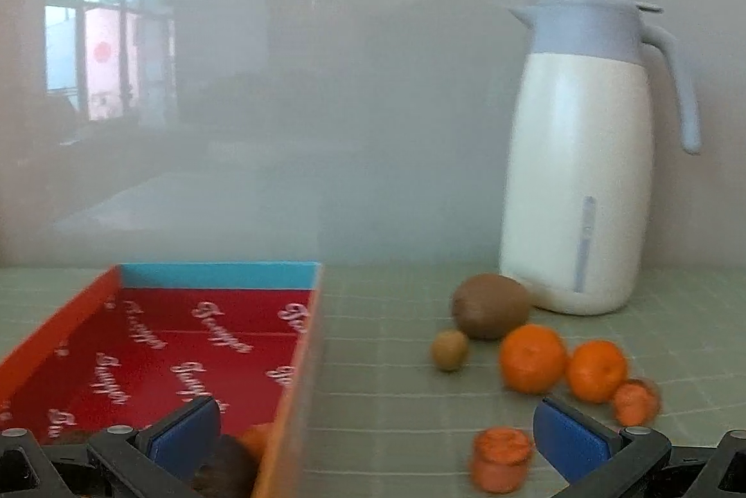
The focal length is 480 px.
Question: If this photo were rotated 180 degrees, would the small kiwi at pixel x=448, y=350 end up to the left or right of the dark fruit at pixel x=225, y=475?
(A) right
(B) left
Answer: B

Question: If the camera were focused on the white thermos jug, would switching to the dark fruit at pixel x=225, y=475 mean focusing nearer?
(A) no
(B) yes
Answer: B

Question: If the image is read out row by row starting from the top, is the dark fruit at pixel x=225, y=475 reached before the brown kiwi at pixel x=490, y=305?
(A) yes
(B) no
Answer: B

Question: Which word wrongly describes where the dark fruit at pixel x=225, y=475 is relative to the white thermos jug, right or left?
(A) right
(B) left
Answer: A

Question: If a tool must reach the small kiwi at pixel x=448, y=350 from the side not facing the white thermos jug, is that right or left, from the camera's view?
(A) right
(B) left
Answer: B

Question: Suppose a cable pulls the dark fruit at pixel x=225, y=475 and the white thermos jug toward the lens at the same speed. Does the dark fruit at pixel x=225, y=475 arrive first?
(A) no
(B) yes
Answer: B

